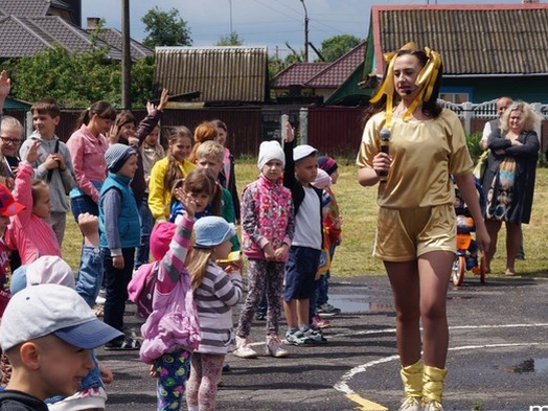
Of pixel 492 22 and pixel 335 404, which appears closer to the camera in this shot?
pixel 335 404

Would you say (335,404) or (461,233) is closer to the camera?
(335,404)

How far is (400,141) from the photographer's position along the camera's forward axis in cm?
791

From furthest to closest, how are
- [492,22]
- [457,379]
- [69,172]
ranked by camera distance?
[492,22]
[69,172]
[457,379]

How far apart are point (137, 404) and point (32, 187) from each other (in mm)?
1631

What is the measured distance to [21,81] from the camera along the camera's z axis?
50.5 m

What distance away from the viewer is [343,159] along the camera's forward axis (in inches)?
1439

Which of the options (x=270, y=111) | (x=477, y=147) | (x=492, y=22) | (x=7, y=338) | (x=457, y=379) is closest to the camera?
(x=7, y=338)

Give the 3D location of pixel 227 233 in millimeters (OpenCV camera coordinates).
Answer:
(-281, 170, 7597)

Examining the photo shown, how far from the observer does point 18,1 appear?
263 ft

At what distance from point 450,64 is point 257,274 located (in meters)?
33.2

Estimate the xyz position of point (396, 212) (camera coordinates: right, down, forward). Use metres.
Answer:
(0.78, 0.05, 7.97)

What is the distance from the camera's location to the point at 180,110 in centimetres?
3709

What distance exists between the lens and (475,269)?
15.1 meters

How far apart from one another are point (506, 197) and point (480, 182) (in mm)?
525

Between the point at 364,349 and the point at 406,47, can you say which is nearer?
the point at 406,47

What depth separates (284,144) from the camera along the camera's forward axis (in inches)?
414

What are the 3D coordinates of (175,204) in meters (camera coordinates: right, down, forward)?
(-0.74, -0.01, 9.39)

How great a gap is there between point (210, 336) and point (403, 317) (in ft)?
4.19

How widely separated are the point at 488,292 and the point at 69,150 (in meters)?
5.12

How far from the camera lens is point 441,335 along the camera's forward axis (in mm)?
7802

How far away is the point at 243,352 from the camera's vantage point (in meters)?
10.2

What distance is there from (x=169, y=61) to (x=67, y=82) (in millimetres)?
4090
